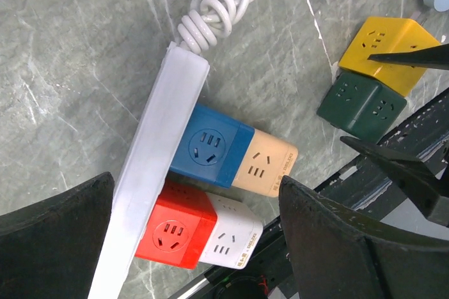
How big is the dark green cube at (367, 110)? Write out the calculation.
True size ≈ 7.3 cm
Edge pixels: (331, 87), (390, 125)
Size in the image = √((390 - 331)² + (125 - 87)²) = 70 px
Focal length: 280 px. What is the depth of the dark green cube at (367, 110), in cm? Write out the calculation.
Distance from the camera = focal length × true size / size in the image = 280 × 7.3 / 70 = 29.2 cm
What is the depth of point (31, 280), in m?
0.08
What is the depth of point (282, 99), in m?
0.31
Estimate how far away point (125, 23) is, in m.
0.24
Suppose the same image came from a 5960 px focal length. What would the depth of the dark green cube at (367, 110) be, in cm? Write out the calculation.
Distance from the camera = focal length × true size / size in the image = 5960 × 7.3 / 70 = 621.5 cm
